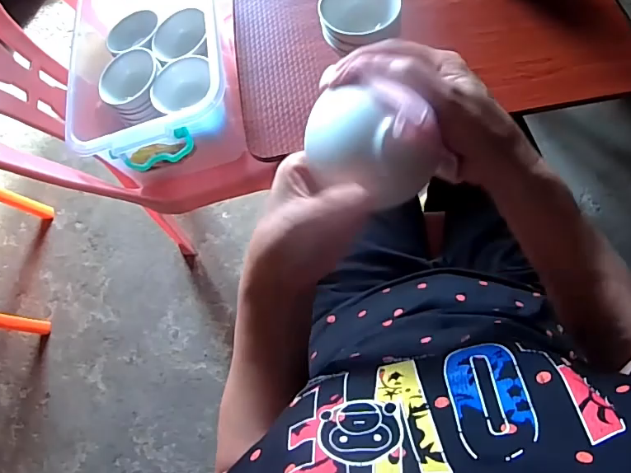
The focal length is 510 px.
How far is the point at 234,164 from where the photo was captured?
2.525 feet

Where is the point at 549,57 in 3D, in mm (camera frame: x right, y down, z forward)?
(311, -236, 596)

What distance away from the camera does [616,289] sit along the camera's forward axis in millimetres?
322

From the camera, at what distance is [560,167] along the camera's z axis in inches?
44.95

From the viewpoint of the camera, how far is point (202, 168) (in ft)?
2.529

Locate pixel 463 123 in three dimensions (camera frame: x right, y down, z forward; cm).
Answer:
(9.3, -7.1, 30.7)

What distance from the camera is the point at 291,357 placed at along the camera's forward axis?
395mm

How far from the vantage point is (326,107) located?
333 millimetres

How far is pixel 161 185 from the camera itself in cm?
78.5

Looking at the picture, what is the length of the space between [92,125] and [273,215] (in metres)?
0.587

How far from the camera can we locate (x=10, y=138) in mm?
1382

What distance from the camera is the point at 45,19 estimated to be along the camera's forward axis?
148.7 cm

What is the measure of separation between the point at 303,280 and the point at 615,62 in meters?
0.555

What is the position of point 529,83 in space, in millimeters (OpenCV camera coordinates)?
(284, -200, 610)
